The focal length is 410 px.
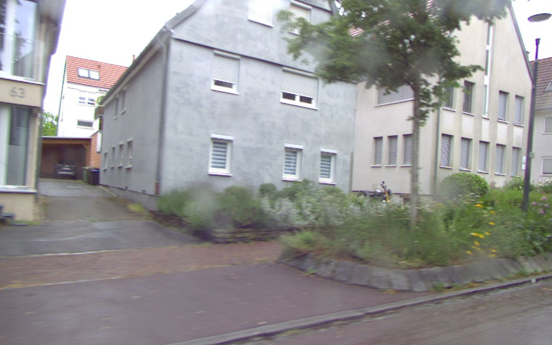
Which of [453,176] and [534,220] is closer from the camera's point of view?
[534,220]

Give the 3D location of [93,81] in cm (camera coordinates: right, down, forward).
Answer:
(-1847, -890, 4041)

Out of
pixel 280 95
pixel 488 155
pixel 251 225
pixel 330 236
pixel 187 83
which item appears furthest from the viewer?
pixel 488 155

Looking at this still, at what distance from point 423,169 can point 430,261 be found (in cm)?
1468

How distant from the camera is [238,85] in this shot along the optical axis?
13.8 metres

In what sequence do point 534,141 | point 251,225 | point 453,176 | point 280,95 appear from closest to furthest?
point 251,225 → point 280,95 → point 453,176 → point 534,141

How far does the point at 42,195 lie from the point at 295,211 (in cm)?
983

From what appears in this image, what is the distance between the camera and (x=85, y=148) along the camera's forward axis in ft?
113

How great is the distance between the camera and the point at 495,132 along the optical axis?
23.0 metres

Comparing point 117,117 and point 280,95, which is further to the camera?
point 117,117

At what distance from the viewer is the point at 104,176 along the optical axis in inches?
899

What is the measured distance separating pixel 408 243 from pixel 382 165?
1639 centimetres

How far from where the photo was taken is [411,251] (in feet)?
20.8

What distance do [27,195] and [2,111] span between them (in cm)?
214

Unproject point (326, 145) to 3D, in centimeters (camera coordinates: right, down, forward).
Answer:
(193, -101, 1598)

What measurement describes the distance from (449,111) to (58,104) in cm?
4161

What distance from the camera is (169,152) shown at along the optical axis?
1246 cm

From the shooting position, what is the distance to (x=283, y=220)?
9719 millimetres

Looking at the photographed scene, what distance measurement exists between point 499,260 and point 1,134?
11395 mm

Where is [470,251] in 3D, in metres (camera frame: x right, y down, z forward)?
(3.15, 1.24, 6.89)

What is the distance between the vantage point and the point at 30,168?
1191 centimetres

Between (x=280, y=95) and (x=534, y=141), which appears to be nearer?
(x=280, y=95)

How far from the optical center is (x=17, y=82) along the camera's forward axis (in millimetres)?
10123
